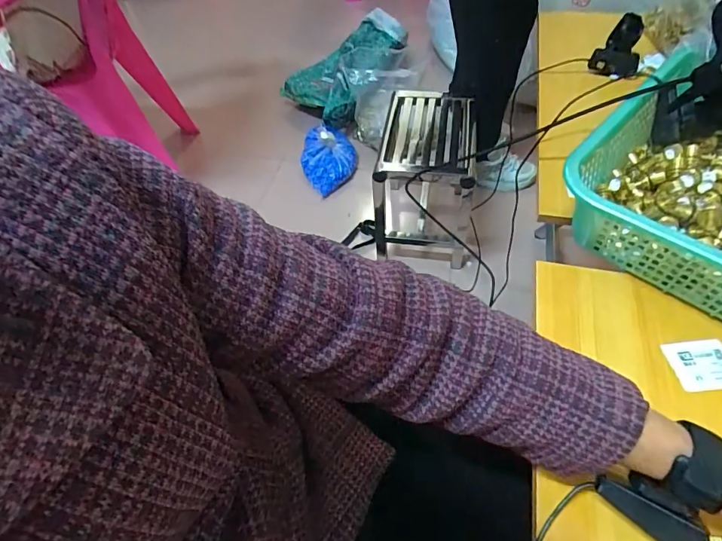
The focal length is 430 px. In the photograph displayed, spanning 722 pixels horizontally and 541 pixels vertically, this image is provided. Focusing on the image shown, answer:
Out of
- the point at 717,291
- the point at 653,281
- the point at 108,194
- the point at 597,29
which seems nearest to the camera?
the point at 108,194

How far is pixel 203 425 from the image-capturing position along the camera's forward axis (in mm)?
205

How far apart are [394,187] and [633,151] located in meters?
0.813

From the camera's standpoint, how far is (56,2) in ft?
2.939

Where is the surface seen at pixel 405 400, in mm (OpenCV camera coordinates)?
(32, 95, 314)

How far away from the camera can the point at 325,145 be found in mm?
1314

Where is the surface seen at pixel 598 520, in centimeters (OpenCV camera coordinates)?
(19.1, 20.1, 34.6)

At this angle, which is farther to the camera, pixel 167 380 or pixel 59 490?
pixel 167 380

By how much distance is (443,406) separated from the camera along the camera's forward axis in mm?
307

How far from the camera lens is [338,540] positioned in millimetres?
366

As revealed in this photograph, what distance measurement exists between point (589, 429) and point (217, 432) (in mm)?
240

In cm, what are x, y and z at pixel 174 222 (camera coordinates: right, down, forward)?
(-9.2, -2.4, 21.1)

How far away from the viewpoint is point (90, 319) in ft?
0.511

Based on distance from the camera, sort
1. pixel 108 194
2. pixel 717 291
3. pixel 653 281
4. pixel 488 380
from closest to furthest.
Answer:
1. pixel 108 194
2. pixel 488 380
3. pixel 717 291
4. pixel 653 281

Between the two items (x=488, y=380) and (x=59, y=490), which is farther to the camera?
(x=488, y=380)

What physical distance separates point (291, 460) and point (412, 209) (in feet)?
3.371

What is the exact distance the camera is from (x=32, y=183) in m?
0.159

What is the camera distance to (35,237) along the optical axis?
158mm

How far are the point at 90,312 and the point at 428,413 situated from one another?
0.768 feet

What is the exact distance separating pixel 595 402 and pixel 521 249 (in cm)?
97.1

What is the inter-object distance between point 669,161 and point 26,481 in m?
0.621

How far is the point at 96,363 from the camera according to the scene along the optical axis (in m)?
0.156
